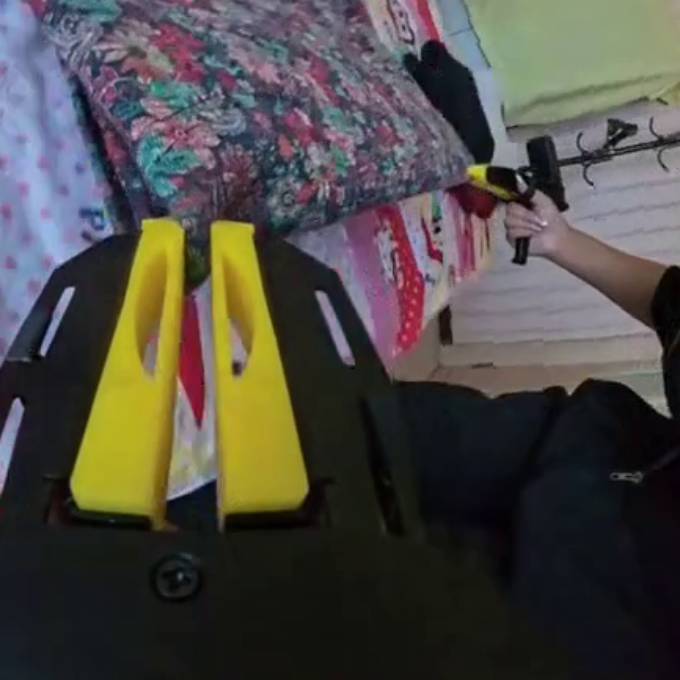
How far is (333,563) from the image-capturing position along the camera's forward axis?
5.9 centimetres

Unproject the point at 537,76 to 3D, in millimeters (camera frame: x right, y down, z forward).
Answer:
(1050, -1172, 1862)

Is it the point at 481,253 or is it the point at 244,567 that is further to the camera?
the point at 481,253

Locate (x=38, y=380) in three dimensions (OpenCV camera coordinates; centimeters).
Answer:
(-5.3, 1.0, 6.8)

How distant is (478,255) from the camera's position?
1.215 m

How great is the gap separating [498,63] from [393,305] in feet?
6.325

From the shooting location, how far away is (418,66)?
2.812 feet

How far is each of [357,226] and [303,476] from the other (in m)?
0.515

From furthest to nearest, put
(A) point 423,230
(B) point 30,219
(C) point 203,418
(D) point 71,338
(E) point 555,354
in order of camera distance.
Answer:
(E) point 555,354
(A) point 423,230
(C) point 203,418
(B) point 30,219
(D) point 71,338

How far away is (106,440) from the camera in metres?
0.067

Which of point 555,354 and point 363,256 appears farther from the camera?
point 555,354

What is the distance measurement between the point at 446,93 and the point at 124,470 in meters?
0.973

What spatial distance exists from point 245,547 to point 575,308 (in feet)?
9.330

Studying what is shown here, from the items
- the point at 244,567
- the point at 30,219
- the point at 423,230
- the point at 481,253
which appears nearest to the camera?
the point at 244,567

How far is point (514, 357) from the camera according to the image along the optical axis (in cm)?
270.1

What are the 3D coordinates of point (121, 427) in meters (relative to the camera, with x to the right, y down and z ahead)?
(-0.036, 0.016, 0.069)

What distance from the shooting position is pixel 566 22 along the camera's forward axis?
172.1cm

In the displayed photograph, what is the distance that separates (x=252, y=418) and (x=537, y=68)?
7.879ft

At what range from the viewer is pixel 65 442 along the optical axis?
0.209 feet

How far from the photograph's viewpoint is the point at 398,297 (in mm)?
647

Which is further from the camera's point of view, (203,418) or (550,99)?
(550,99)

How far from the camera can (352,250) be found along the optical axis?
1.785 feet
